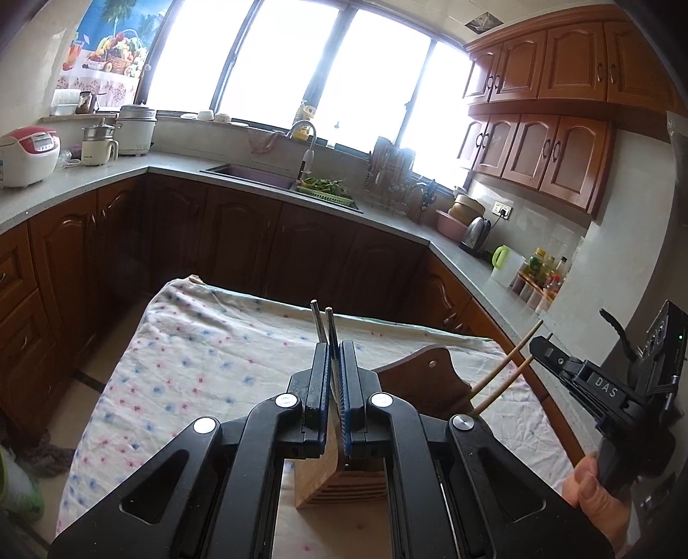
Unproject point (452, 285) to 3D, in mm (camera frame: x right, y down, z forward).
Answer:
(479, 12, 970)

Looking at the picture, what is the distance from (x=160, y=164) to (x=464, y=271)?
1.473m

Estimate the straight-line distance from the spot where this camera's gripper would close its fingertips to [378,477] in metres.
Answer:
0.108

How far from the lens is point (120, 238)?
912mm

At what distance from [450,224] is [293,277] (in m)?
0.986

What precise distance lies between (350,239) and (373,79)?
125.0 cm

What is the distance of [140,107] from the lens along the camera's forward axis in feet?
3.102

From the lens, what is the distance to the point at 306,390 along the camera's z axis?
0.286 ft

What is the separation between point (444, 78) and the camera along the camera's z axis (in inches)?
55.35

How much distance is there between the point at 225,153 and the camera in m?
1.433

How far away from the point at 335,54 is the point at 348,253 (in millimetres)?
1429

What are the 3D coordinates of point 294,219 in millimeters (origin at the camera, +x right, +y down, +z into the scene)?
(-161, -276, 1140)

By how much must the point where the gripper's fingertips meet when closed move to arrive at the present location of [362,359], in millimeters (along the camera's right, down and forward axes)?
(52, 91, 287)

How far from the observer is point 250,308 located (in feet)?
1.443

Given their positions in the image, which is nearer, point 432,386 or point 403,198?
point 432,386

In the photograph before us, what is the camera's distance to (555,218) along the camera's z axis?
38.40 inches

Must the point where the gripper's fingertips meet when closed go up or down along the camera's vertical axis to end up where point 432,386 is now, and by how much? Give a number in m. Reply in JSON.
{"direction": "down", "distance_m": 0.051}

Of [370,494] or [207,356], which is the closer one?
[370,494]

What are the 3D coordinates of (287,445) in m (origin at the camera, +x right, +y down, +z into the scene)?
(-0.012, 0.047, 0.066)

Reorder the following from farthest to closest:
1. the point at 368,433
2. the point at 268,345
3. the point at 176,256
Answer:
the point at 176,256 → the point at 268,345 → the point at 368,433

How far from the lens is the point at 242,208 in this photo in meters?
1.095

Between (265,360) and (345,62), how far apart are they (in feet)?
6.299

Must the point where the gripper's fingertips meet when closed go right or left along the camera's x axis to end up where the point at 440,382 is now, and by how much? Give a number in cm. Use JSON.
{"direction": "right", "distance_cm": 9.0}

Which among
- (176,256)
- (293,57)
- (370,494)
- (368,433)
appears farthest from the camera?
(293,57)

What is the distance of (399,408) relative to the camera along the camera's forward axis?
74mm

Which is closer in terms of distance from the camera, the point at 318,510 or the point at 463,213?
the point at 318,510

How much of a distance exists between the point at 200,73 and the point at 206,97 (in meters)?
0.225
